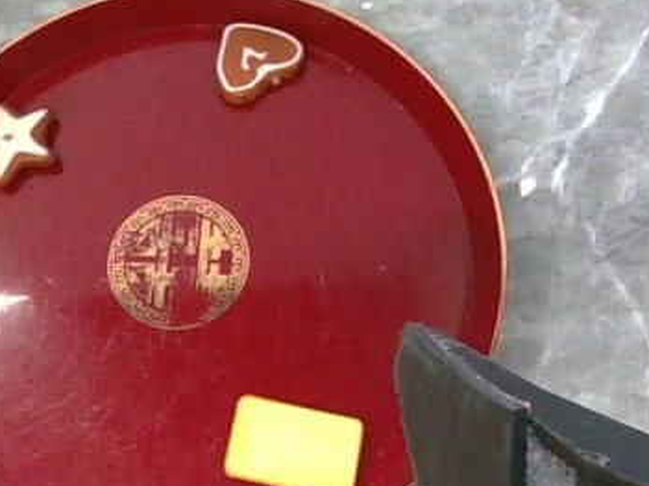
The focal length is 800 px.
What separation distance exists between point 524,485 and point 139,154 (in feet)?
1.135

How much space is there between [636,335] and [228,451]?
0.626ft

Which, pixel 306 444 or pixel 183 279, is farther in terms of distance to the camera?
pixel 183 279

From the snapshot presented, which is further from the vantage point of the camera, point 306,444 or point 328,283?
point 328,283

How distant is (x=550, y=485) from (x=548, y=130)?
1.161ft

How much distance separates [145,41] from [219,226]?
0.395 feet

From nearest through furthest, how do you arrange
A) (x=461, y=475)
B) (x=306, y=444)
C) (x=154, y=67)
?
(x=461, y=475), (x=306, y=444), (x=154, y=67)

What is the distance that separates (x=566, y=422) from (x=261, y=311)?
28.8 centimetres

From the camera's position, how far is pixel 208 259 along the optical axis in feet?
1.282

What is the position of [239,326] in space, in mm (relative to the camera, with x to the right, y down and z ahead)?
(-41, 39, 379)

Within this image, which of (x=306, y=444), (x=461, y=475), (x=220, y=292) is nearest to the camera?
(x=461, y=475)

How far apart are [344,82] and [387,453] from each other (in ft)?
0.626

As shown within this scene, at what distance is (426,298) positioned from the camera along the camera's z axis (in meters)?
0.385

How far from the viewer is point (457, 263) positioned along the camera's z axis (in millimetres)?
391

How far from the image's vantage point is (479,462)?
0.110 meters

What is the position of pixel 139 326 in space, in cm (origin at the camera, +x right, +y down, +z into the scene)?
(-8.9, 4.0, 37.8)

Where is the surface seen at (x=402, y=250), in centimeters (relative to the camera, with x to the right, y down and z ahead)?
(3.5, 0.4, 39.4)

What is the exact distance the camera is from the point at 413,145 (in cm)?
41.5

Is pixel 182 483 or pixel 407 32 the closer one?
pixel 182 483

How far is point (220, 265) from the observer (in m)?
0.390

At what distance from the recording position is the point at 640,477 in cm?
8.1

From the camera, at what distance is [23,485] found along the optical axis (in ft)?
1.146

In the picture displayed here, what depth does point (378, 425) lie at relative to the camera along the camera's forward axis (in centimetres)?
36.3
